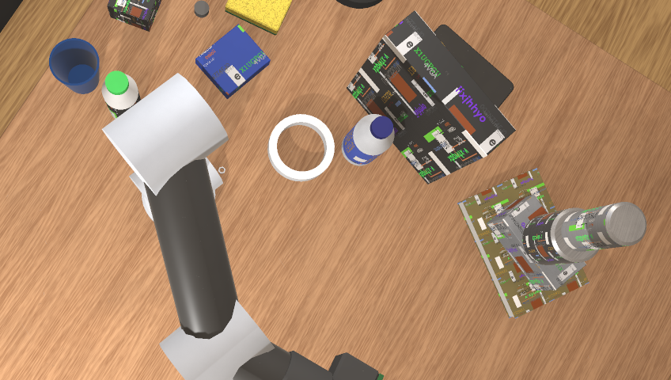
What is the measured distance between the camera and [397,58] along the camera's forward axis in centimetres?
109.0

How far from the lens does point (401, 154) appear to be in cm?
134.6

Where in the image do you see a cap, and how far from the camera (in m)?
(201, 9), 1.309 m

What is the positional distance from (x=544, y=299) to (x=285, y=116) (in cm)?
49.0

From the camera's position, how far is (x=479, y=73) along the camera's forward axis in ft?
4.511

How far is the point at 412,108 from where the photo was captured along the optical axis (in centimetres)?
116.9

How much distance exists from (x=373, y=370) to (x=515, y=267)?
18.47 inches

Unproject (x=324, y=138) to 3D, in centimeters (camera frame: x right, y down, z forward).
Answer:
(-1.8, -7.9, 131.2)

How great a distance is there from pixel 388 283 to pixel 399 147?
0.690ft

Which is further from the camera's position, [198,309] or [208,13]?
[208,13]

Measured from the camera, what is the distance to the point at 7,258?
1.233 m

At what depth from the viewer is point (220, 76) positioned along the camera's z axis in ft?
4.221

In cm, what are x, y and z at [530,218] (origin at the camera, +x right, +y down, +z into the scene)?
(28.6, 4.2, 125.9)

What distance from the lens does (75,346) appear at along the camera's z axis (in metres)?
1.233

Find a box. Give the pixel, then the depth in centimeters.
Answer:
(233, 61), 129.2 centimeters

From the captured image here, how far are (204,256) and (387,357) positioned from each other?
0.552 m

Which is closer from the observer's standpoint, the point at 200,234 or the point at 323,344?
the point at 200,234

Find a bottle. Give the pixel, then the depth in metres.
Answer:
(119,93), 1.137 metres

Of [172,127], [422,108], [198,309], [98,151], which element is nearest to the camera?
[172,127]

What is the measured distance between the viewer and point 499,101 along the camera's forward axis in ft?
4.510
